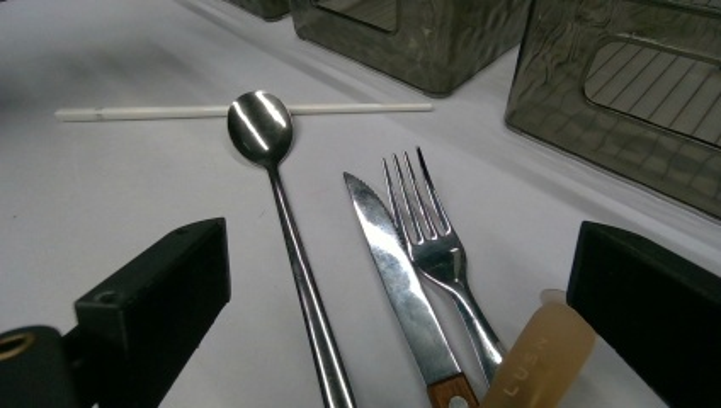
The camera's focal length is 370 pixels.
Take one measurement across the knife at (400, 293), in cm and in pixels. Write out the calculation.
Actual span ~ 1.3 cm
Edges: (389, 299), (420, 285)
Span in pixels = sqrt((420 - 389)**2 + (299 - 285)**2) = 34 px
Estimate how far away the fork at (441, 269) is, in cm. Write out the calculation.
Actual span ~ 1.8 cm
Edges: (426, 277), (465, 259)
Span in pixels = sqrt((465 - 426)**2 + (277 - 259)**2) = 43 px
Depth = focal length * actual span / span in pixels = 370 * 1.8 / 43 = 15.5 cm
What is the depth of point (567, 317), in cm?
11.0
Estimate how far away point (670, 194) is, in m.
0.163
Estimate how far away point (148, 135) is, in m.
0.231
